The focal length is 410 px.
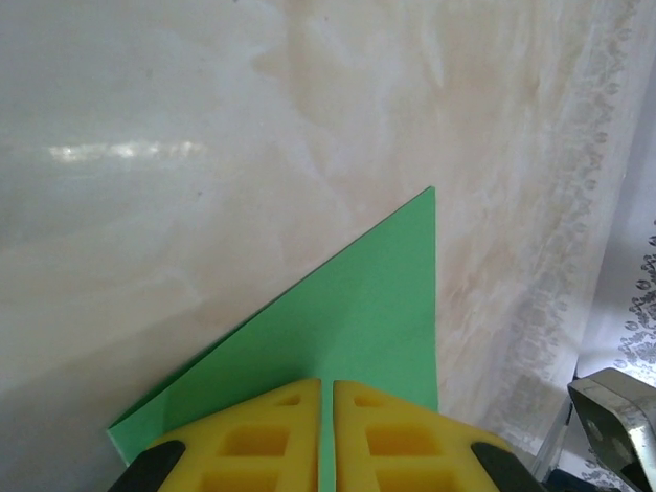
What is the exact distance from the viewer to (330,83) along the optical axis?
7.9cm

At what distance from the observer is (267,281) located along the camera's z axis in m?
0.078

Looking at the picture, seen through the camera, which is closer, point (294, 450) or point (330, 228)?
point (294, 450)

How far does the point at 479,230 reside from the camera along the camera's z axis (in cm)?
15.6

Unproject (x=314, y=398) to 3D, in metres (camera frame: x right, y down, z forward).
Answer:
(-0.003, 0.030, 0.080)

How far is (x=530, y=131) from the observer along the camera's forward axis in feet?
0.580

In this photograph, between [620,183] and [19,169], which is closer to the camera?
[19,169]

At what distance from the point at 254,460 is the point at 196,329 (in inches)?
0.88

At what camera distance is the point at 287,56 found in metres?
0.070

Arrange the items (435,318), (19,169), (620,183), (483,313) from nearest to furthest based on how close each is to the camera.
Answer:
1. (19,169)
2. (435,318)
3. (483,313)
4. (620,183)

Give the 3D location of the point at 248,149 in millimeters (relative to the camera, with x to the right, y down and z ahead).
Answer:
(-13, -16, 68)

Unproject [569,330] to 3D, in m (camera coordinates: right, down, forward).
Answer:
(0.245, 0.086, 0.416)

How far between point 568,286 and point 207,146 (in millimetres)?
366

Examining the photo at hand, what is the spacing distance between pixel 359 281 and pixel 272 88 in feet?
0.166

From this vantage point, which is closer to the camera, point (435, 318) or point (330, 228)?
point (330, 228)

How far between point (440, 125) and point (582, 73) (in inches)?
6.32

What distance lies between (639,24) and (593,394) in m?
0.298

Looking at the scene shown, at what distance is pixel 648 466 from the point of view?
0.162 meters

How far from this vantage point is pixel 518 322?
0.782 feet

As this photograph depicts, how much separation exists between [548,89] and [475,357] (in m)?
0.125

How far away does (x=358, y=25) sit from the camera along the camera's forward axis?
0.081m

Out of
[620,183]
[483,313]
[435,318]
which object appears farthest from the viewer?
[620,183]

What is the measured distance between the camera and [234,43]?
6.2 centimetres
